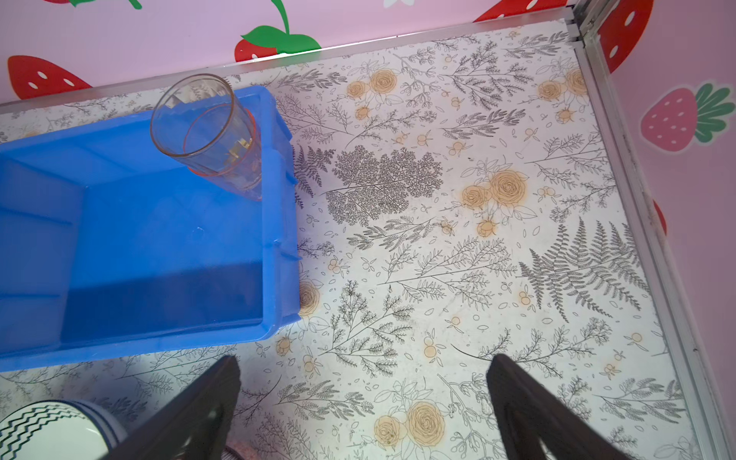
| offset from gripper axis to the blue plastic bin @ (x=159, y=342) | left 0.177 m; down 0.102 m |
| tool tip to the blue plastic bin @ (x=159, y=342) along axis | 0.099 m |
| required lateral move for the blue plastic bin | left |
